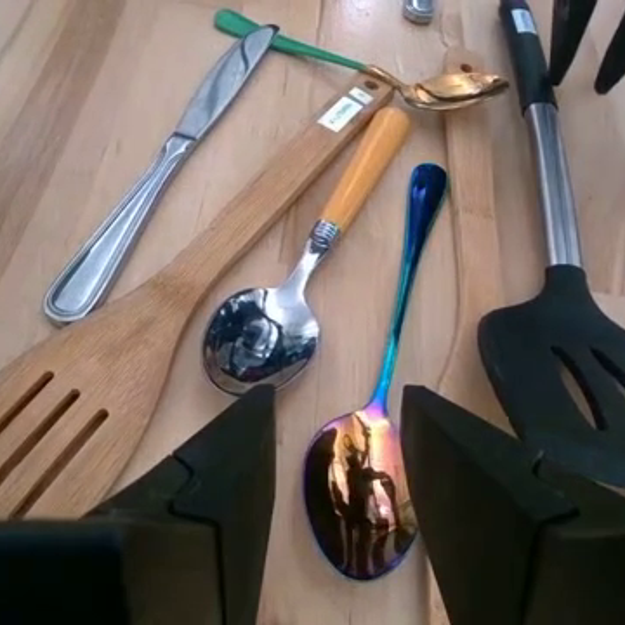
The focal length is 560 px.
As the camera sees it, are both 'the gripper isn't left of the wooden slotted spatula at (132,349)' and 'the wooden slotted spatula at (132,349) isn't right of the gripper' true?
yes
Shifting the gripper to the camera's left: is that moving closer to the wooden slotted spatula at (132,349)?
yes
Counting pixel rows from the top of the image, which of the table knife at (139,193) or the wooden slotted spatula at (132,349) has the higher row index?
the wooden slotted spatula
Measured horizontally, which side edge of the photo is a shorter distance from the table knife at (139,193): right or left?
left
